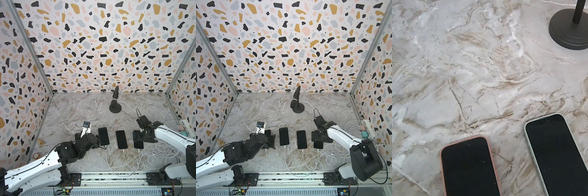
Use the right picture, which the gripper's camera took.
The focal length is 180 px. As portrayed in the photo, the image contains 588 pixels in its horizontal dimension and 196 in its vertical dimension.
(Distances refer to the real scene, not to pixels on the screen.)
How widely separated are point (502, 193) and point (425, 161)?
122mm

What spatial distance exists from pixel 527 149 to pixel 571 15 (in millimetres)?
312

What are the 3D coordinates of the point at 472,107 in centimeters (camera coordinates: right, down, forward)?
(-2.7, 1.7, 32.8)

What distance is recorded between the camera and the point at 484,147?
10.89 inches

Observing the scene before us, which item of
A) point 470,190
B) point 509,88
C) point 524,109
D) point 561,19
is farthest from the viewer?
point 561,19

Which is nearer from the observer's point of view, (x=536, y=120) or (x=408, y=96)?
(x=536, y=120)

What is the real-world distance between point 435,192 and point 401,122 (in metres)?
0.12

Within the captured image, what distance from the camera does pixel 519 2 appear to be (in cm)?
47.2

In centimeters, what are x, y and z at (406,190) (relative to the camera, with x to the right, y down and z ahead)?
(-11.2, 12.2, 26.8)

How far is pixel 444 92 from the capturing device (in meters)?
0.35

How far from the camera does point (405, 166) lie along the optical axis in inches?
11.29

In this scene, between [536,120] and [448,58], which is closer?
[536,120]

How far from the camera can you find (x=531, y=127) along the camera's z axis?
287 millimetres

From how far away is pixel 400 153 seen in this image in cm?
29.7

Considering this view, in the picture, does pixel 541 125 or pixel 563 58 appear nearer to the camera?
pixel 541 125

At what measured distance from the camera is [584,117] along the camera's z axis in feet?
0.98

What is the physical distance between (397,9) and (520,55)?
0.943 ft

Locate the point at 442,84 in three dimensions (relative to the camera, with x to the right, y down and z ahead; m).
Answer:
(-0.080, -0.020, 0.358)

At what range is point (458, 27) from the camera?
1.422 ft

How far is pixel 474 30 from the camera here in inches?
16.81

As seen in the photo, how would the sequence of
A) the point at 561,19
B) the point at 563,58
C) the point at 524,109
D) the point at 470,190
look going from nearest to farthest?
the point at 470,190 → the point at 524,109 → the point at 563,58 → the point at 561,19

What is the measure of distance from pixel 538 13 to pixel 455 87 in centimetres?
26.4

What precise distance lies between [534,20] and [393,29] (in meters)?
0.30
